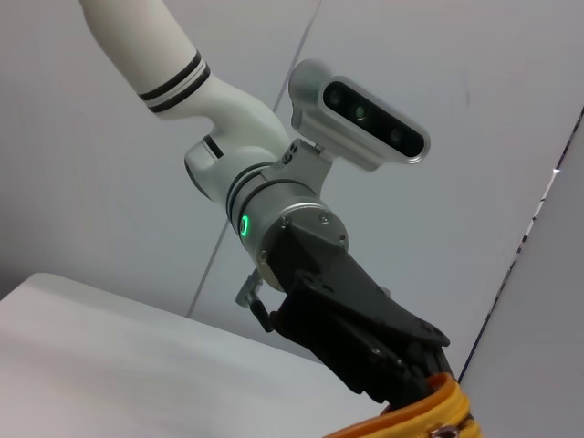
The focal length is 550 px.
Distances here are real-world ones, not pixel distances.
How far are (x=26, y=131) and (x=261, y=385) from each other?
1.369 ft

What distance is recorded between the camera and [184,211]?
729 mm

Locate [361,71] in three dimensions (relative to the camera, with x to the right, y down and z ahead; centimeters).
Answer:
(8.3, -19.5, 72.5)

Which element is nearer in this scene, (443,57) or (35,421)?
(35,421)

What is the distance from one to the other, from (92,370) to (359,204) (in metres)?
0.40

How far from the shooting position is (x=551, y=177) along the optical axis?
2.639 feet

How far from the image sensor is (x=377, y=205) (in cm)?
76.8

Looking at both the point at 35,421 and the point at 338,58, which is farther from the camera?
the point at 338,58

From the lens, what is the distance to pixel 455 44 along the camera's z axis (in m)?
0.74

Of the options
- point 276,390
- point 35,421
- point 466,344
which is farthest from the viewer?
point 466,344

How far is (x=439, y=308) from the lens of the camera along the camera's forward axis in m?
0.82

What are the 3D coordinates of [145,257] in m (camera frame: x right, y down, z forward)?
(-0.202, 0.049, 0.735)

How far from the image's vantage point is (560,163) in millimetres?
804

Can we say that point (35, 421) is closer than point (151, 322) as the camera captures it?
Yes

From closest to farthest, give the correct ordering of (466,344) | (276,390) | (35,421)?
(35,421) < (276,390) < (466,344)

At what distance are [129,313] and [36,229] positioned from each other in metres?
0.16

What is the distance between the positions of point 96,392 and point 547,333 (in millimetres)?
558

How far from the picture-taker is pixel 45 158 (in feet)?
2.26

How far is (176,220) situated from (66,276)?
0.16 metres

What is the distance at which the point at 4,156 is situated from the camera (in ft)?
2.24

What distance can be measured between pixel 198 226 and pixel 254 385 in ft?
0.73

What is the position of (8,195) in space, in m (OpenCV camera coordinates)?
(-0.359, -0.031, 0.692)

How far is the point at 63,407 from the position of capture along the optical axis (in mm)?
463
